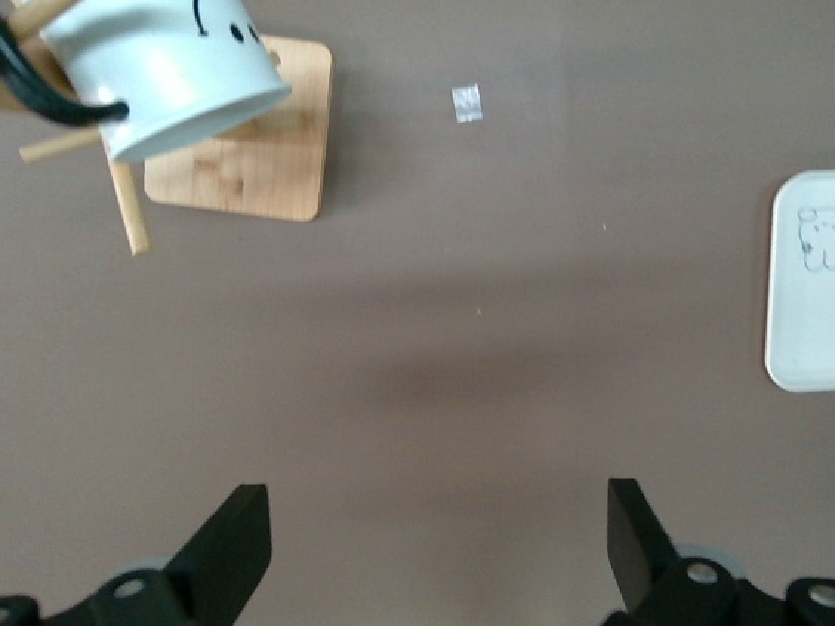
The alignment correction needed for the wooden block in the tool frame is 19.1 centimeters left and 13.1 centimeters up.
Looking through the wrist camera, the vertical separation between the gripper's forward line and the small pale scrap at (465, 96) is 19.6 centimeters up.
With the gripper as reference, the white smiley cup sits to the left.
